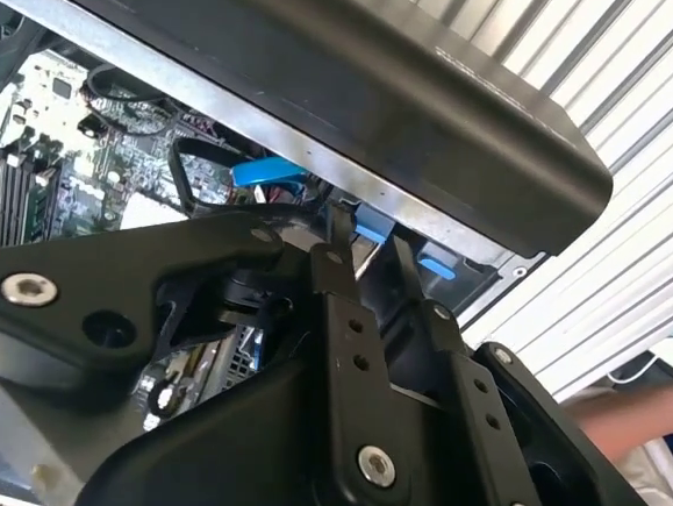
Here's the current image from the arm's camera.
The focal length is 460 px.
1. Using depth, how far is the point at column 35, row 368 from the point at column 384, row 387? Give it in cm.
About 5.4cm, straight-line.
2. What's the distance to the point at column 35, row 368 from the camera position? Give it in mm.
Somewhere near 66mm.
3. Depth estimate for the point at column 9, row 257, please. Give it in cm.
The camera is 7.4cm from the point at column 9, row 257.
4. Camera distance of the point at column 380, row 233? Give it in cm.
Close to 17.7cm.
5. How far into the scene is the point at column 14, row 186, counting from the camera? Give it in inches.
That's 13.5in.
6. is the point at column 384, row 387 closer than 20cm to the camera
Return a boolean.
true
